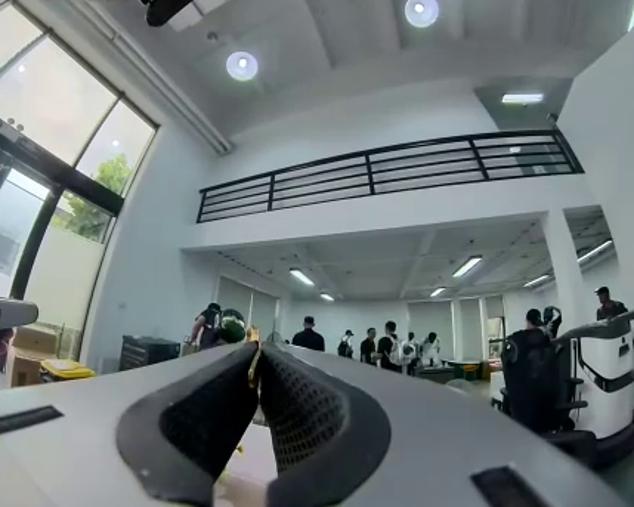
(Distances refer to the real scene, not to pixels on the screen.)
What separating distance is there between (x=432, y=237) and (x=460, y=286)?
3.66 metres

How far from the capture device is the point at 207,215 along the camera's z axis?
12.241 feet

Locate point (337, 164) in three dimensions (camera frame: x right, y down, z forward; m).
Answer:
(0.346, -1.331, 3.283)

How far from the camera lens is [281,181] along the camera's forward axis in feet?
11.23

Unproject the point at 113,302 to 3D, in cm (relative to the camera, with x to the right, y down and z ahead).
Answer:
(-263.1, 72.1, 216.4)

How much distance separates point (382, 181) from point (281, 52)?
3284mm

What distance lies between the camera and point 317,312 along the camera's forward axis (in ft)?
22.94

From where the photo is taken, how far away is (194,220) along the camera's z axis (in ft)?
12.21

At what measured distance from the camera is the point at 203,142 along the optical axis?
3.96 meters

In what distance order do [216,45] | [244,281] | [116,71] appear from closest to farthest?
1. [116,71]
2. [216,45]
3. [244,281]

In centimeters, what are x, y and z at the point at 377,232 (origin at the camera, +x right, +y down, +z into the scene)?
(71.4, -23.6, 265.6)

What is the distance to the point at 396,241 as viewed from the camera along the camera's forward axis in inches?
137.85

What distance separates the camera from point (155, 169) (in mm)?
2903

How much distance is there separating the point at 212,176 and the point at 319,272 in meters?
3.09

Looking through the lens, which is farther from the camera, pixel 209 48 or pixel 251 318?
pixel 251 318

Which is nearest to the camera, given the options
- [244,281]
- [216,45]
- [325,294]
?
[216,45]

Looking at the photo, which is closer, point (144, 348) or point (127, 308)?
point (144, 348)

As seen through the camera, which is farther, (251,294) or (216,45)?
(251,294)

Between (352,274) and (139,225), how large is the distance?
4323 mm

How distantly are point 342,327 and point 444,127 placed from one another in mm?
5549

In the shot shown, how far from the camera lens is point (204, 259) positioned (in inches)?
156.46

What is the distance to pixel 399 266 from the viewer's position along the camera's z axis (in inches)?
179.37

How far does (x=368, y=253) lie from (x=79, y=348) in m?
4.64
